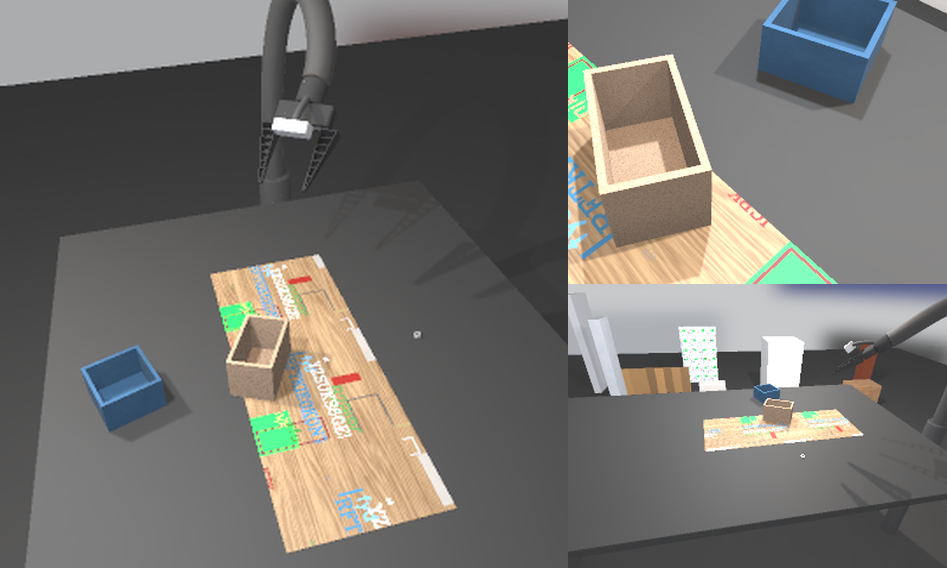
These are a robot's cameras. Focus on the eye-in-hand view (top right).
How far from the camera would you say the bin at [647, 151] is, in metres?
0.436 m
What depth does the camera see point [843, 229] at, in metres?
0.408 m
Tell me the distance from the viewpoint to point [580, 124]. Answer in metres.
0.453 m
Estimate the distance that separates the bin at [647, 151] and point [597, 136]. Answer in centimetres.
9.4 cm
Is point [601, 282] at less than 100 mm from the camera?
no
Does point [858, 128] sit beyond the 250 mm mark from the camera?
yes
